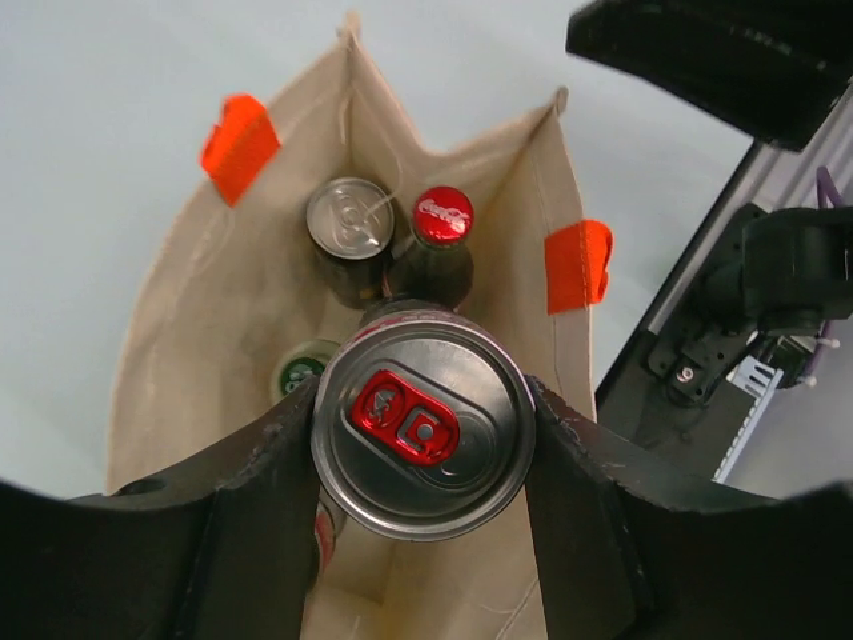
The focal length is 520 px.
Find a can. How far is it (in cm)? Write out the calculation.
Position in the image: (348, 212)
Edge pixels: (313, 242), (391, 242)
Apparent size = 391 − 313 = 78 px
Real size ≈ 4.8 cm
Distance from the camera = focal length × real size ÷ apparent size = 520 × 4.8 ÷ 78 = 32.0 cm
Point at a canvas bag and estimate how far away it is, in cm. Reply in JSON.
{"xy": [235, 294], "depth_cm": 29.2}
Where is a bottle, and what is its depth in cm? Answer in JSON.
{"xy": [433, 272], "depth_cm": 27.6}
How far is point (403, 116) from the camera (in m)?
0.23
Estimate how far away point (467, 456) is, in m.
0.12
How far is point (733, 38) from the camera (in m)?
0.14
